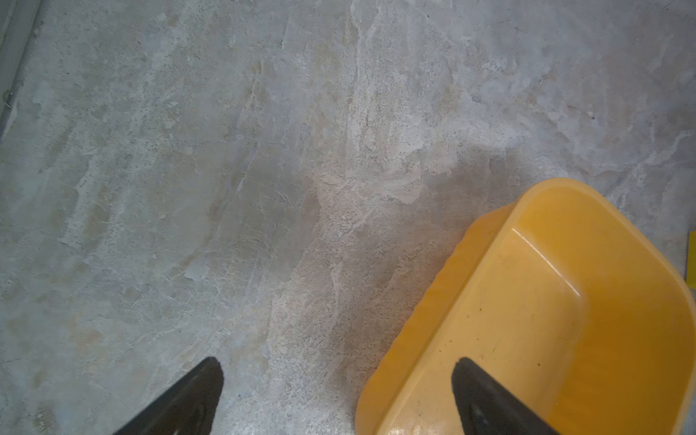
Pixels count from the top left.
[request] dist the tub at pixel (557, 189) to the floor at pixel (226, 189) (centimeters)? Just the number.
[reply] 24.0
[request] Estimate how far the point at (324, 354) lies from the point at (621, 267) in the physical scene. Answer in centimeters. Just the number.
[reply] 24.0
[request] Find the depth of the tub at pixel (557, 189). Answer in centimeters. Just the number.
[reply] 17.1
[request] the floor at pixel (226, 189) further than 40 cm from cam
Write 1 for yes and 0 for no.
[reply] 0
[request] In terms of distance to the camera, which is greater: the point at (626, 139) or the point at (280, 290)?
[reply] point at (626, 139)
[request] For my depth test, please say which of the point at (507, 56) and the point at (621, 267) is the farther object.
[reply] point at (507, 56)
